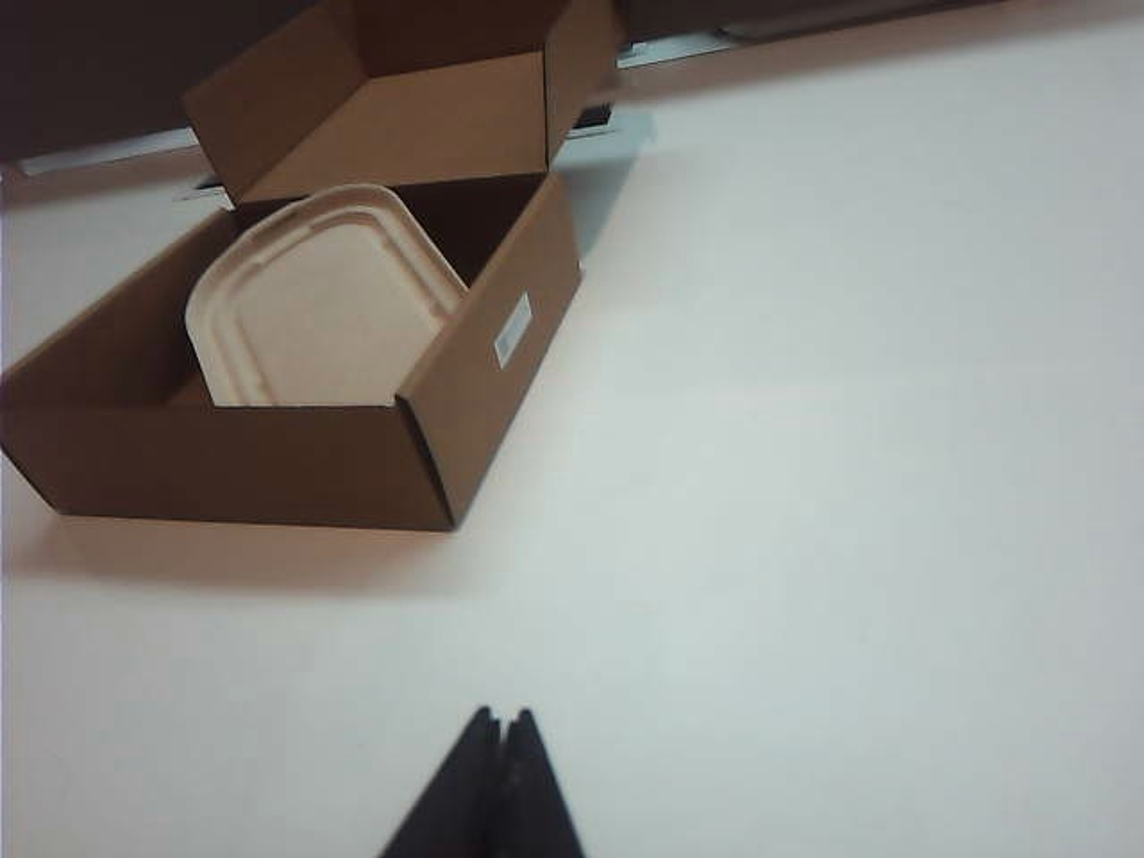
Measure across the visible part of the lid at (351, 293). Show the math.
True size ≈ 12.3 cm
Opposite edges: (213, 397), (426, 237)
Size in pixels = sqrt((426 - 213)^2 + (397 - 237)^2) = 266 px
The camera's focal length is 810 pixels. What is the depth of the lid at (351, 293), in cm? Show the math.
Depth = focal length * true size / size in pixels = 810 * 12.3 / 266 = 37.5 cm
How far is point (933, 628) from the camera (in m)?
0.232
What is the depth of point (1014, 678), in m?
0.216
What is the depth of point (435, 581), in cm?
28.7
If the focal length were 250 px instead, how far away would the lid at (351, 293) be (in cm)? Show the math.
Depth = focal length * true size / size in pixels = 250 * 12.3 / 266 = 11.6 cm
